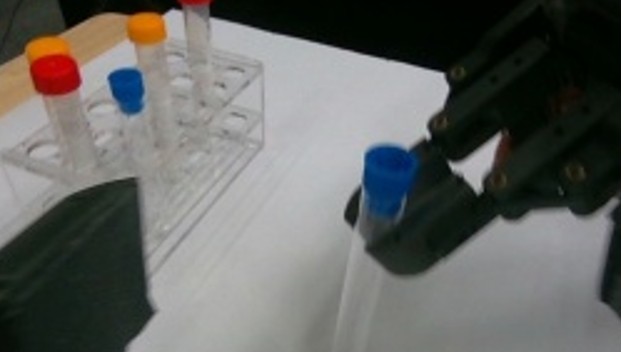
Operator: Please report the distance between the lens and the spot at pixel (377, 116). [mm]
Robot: The depth is 460mm.
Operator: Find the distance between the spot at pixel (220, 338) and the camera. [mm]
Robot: About 291mm.
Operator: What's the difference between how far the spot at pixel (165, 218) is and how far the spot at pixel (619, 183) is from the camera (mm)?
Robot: My estimate is 195mm.
